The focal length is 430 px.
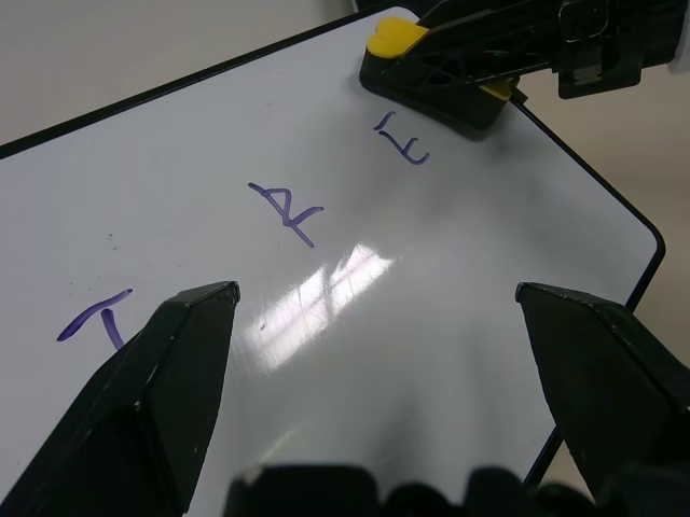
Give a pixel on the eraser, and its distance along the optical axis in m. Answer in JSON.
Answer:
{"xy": [398, 38], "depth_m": 0.188}

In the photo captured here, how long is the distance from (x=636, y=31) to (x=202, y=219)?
161 millimetres

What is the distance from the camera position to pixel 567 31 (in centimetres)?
14.5

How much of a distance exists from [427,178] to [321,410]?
0.109 metres

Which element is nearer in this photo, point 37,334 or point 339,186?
point 37,334

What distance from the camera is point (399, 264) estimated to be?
165 mm

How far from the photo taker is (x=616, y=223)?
19.9cm

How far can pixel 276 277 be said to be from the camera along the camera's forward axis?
0.150m

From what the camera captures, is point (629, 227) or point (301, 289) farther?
point (629, 227)

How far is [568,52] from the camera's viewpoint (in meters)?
0.150

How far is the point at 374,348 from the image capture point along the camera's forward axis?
146 millimetres

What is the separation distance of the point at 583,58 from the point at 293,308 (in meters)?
0.136

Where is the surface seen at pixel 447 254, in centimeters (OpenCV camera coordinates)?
(4.2, -0.3, 17.2)

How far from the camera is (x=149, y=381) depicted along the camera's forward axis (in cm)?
6.2

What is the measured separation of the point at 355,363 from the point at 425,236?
62 millimetres

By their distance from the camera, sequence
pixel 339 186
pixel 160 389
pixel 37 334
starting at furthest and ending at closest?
pixel 339 186
pixel 37 334
pixel 160 389

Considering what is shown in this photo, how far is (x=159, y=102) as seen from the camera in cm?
17.0

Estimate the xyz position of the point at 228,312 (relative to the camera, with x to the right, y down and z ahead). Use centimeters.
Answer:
(-2.8, 1.2, 10.1)
